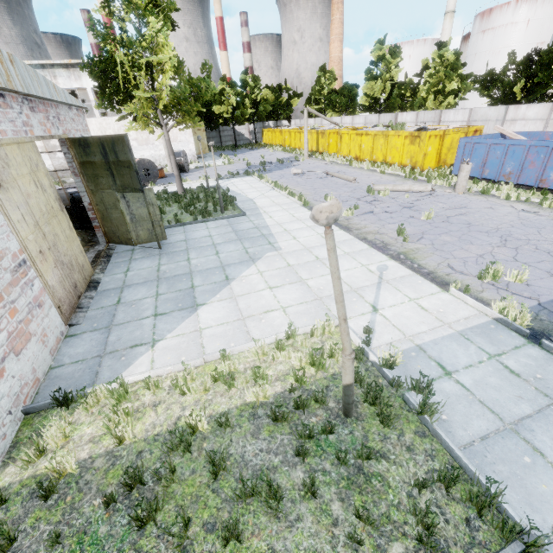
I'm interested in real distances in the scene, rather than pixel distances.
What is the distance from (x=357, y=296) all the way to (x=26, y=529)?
6724mm

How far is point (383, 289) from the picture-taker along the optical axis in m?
7.22

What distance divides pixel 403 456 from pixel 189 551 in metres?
2.81

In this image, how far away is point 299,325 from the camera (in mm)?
6191

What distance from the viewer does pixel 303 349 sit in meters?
5.01

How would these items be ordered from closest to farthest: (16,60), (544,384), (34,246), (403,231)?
(544,384), (34,246), (16,60), (403,231)

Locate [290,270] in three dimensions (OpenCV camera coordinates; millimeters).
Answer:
(434, -171, 8422)

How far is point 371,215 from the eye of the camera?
488 inches

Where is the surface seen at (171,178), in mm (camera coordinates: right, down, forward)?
(-9569, -8939, 25203)

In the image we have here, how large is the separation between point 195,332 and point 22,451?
3165 millimetres

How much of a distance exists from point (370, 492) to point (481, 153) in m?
19.0

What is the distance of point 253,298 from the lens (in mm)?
7250

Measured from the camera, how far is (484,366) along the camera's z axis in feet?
16.0

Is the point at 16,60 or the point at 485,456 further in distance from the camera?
the point at 16,60

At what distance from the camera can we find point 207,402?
464cm

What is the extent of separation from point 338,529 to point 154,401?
329 centimetres

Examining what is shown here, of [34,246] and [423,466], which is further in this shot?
[34,246]

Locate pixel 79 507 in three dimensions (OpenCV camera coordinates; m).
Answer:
(-2.47, 2.89, 3.45)

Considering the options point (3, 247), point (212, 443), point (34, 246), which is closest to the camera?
point (212, 443)

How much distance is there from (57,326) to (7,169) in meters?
3.41

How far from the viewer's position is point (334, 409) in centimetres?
437

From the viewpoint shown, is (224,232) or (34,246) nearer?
(34,246)

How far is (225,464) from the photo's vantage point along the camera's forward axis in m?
3.54
